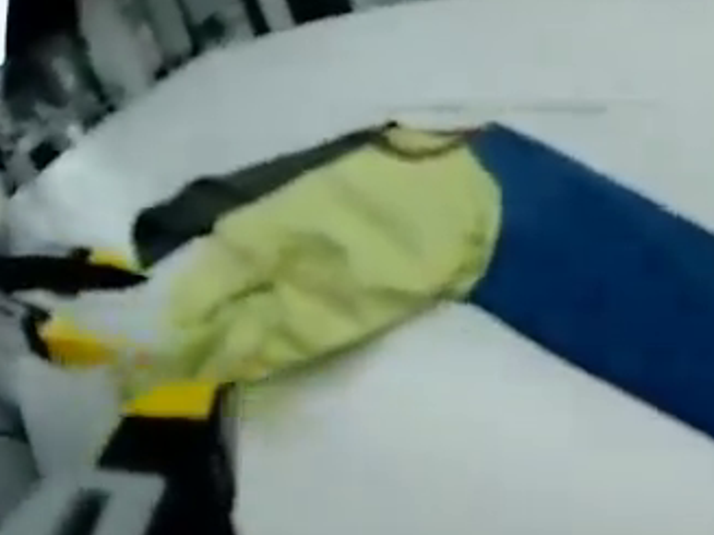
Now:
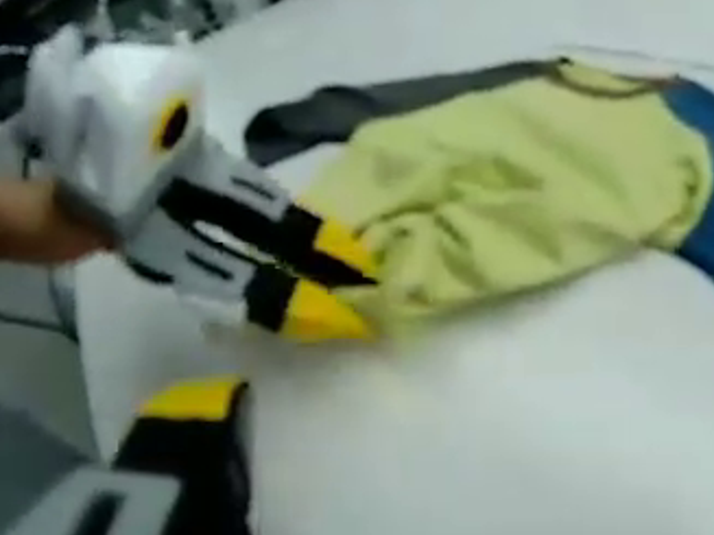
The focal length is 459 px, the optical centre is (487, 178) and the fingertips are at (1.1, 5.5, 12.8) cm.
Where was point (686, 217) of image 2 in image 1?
[473, 267]
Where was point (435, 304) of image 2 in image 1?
[268, 370]
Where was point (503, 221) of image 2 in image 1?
[316, 292]
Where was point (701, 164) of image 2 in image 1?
[490, 214]
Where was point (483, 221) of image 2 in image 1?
[302, 294]
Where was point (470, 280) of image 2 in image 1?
[294, 346]
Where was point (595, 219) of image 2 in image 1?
[388, 281]
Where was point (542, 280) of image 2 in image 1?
[349, 340]
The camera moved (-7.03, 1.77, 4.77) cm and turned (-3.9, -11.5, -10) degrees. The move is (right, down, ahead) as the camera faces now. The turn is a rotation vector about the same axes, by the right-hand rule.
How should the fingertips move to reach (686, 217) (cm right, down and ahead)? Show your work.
Same point in image 1: (473, 267)
Lens distortion: too large to triangulate
Depth by eye ~ 23.8 cm
Right of the camera ~ 11.1 cm
Down from the camera ~ 2.1 cm
Offset = (right, down, depth) - fingertips = (11.1, 2.1, 23.8) - (1.1, 5.5, 12.8) = (10.0, -3.4, 11.0) cm
Between the fingers? no
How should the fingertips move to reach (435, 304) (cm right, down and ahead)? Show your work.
Same point in image 1: (268, 370)
Lens distortion: too large to triangulate
Depth by eye ~ 22.4 cm
Right of the camera ~ -2.6 cm
Down from the camera ~ 6.3 cm
Offset = (right, down, depth) - fingertips = (-2.6, 6.3, 22.4) - (1.1, 5.5, 12.8) = (-3.7, 0.8, 9.6) cm
Between the fingers? no
